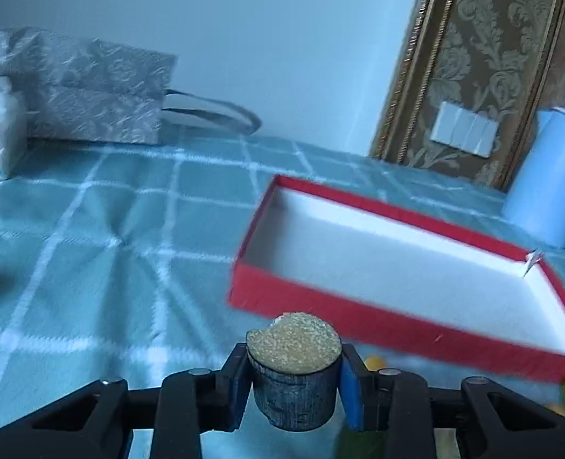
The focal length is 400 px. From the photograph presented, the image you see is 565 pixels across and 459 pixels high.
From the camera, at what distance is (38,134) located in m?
0.409

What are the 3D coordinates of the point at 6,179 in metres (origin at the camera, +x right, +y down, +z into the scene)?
(-0.273, -0.054, 0.329)

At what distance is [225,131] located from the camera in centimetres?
62.8

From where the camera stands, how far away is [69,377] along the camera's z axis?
17.4 cm

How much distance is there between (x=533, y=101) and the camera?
0.813 meters

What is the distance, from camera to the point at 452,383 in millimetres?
240

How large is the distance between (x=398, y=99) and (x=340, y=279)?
55.0 centimetres

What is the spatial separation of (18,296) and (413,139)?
2.540 feet

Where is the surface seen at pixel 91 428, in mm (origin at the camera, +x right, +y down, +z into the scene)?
(-39, 40, 68)

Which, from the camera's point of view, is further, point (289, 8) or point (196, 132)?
point (289, 8)

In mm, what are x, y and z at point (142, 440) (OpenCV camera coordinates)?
(-63, 92, 153)

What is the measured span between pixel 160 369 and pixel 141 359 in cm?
1.2

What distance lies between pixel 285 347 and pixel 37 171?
36.3cm

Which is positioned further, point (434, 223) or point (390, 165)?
point (390, 165)

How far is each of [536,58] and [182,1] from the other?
2.630ft

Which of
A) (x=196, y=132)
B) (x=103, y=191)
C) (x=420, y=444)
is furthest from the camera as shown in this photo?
(x=196, y=132)

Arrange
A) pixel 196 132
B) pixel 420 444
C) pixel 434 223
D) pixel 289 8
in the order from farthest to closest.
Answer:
pixel 289 8 → pixel 196 132 → pixel 434 223 → pixel 420 444

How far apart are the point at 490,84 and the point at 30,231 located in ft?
2.952

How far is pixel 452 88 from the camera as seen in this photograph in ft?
2.525

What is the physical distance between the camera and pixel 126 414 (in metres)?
0.084

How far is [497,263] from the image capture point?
0.414 m

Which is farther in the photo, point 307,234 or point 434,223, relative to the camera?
point 434,223

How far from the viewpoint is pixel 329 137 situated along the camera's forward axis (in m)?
0.821
